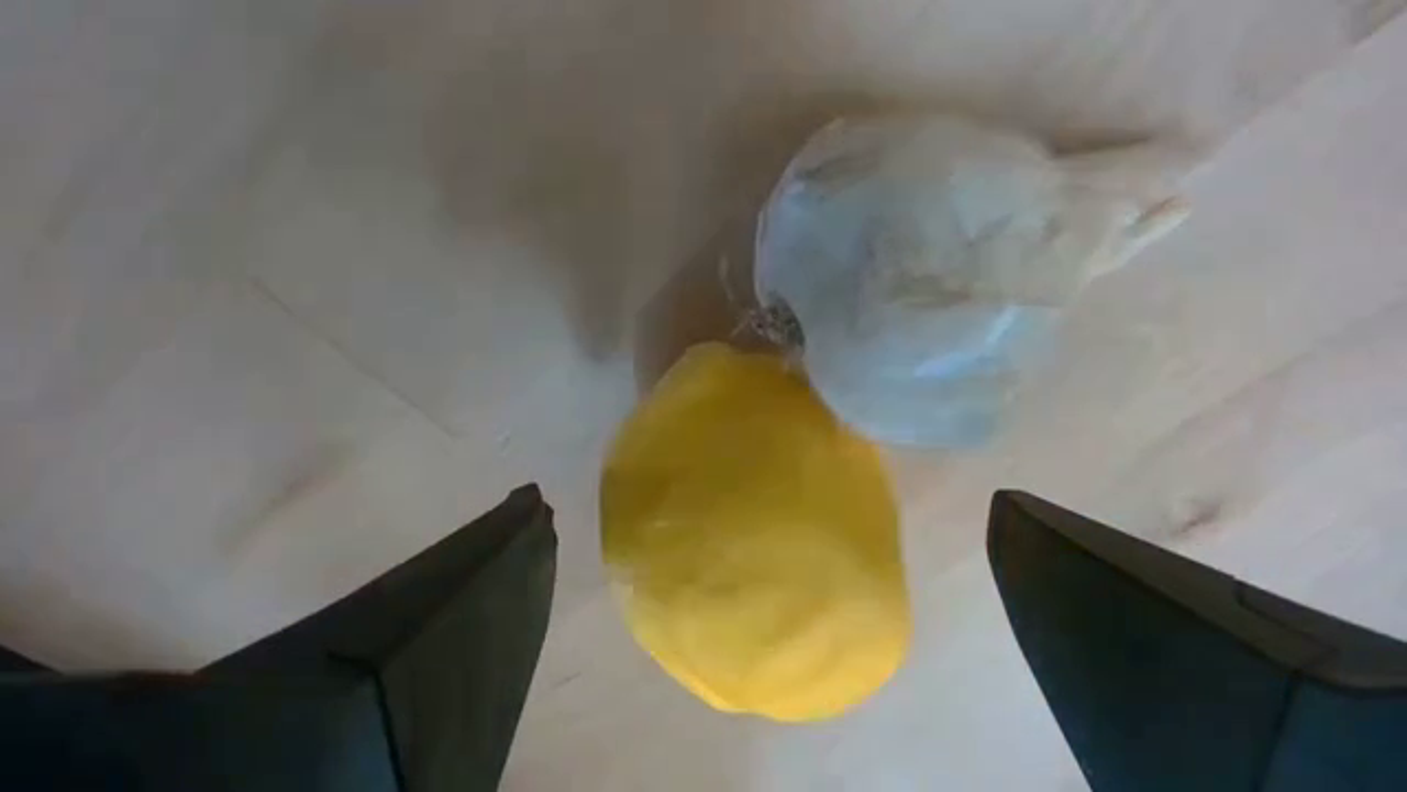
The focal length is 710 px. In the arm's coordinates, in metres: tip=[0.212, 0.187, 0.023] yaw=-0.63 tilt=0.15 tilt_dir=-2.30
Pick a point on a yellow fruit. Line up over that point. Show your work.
Yellow fruit: at (750, 515)
Spot straight below the gripper: (776, 519)
Offset right in the image ≈ -0.004 m
Offset up in the image ≈ 0.007 m
Image right, in the arm's axes = (cos(yaw), sin(yaw)) = (cos(-0.63), sin(-0.63)) = (0.808, -0.589)
Image up, in the arm's axes = (-sin(yaw), cos(yaw)) = (0.589, 0.808)
Move = offset right × image right + offset up × image up = -0.004 × (0.808, -0.589) + 0.007 × (0.589, 0.808) = (0.001, 0.008) m
New position = tip + move = (0.212, 0.187) + (0.001, 0.008) = (0.213, 0.195) m
Length of the move = √(0.001² + 0.008²) = 0.008 m
Lined up to begin with (within 0.02 m)? 0.008 < 0.02, so yes
